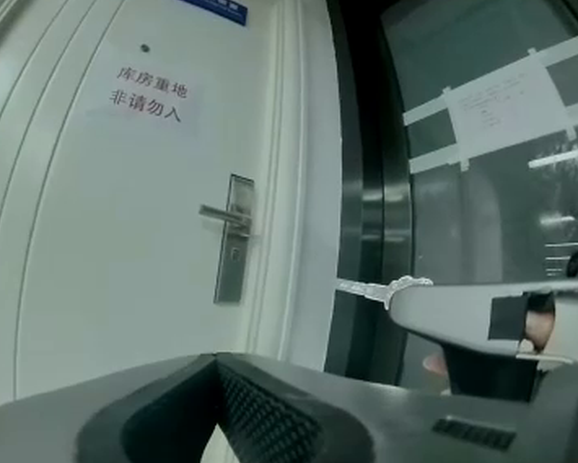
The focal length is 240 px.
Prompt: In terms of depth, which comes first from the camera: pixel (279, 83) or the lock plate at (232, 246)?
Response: The lock plate at (232, 246)

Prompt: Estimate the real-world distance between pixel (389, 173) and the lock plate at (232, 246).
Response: 590 mm

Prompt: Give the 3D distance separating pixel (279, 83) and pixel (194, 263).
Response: 618 mm

